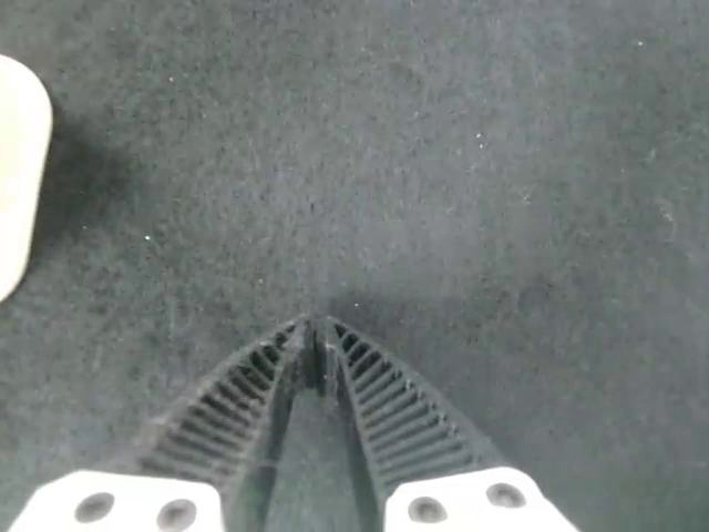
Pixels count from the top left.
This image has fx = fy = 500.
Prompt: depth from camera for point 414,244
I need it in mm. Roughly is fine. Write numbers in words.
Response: One hundred thirty-nine millimetres

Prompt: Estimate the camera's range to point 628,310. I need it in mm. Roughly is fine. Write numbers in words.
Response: One hundred thirty-eight millimetres

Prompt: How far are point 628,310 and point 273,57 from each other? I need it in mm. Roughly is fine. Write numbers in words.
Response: One hundred twenty-one millimetres

